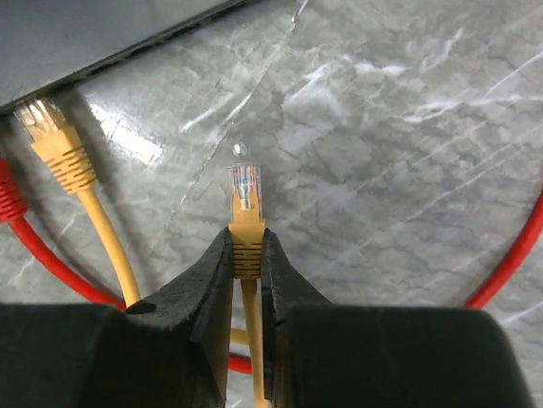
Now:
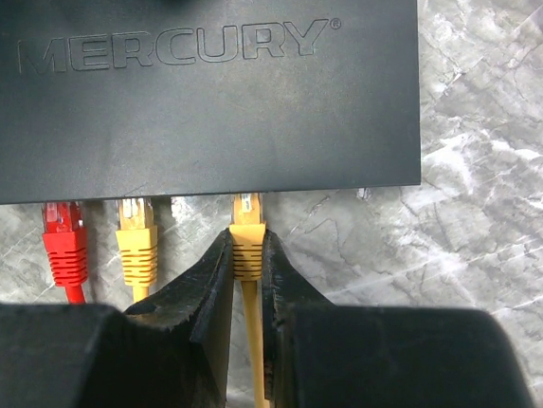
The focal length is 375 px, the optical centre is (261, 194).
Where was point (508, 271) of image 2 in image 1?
[395, 189]
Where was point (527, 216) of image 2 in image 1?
[404, 133]
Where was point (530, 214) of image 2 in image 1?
[406, 131]
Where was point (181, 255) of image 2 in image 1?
[85, 249]
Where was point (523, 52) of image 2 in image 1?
out of view
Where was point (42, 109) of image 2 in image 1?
out of view
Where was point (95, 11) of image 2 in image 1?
out of view
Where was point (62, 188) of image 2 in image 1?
out of view
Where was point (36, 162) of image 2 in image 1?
out of view
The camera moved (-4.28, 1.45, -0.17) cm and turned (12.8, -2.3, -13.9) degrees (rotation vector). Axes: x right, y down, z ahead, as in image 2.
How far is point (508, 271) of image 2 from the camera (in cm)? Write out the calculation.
Same point in image 1: (395, 189)
Lens distortion: small
With the camera's turn undone = (395, 189) rotated by (-12.8, 2.3, 13.9) degrees = (404, 310)
Shift in x = 404 - 508 = -104 px
Pixels from centre = 404 - 261 = 143 px
Depth = (focal length * move right - pixels from centre * move ahead) / shift = (375 * (-4.28) - 143 * (-0.17)) / (-104) = (-1605 - (-24.31)) / (-104) = -1580.69 / (-104) = 15.2 cm
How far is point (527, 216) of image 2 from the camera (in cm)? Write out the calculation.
Same point in image 1: (404, 133)
Lens distortion: small
With the camera's turn undone = (404, 133) rotated by (-12.8, 2.3, 13.9) degrees = (422, 255)
Shift in x = 422 - 527 = -105 px
Pixels from centre = 422 - 261 = 161 px
Depth = (focal length * move right - pixels from centre * move ahead) / shift = (375 * (-4.28) - 161 * (-0.17)) / (-105) = (-1605 - (-27.37)) / (-105) = -1577.63 / (-105) = 15.0 cm
